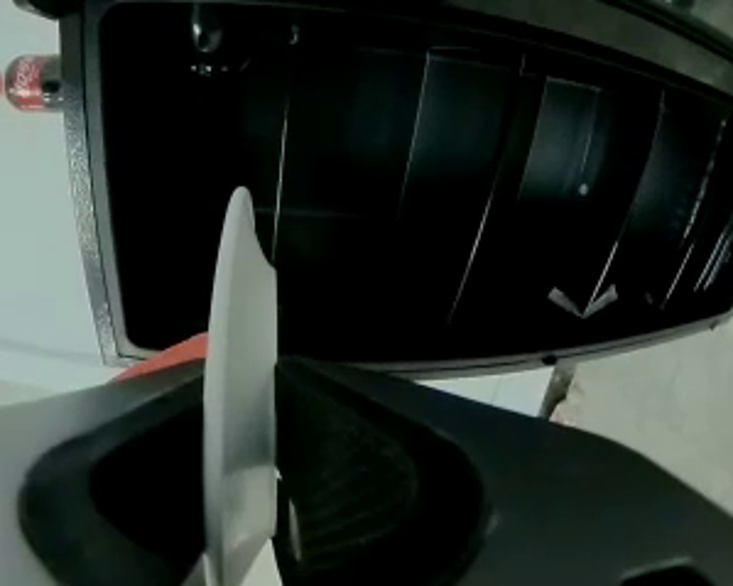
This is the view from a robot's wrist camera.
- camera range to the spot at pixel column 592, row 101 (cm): 59
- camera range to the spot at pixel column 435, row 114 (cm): 52
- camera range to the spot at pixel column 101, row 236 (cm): 24
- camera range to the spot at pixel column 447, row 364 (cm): 42
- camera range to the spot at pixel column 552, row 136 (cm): 60
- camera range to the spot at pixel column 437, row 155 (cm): 56
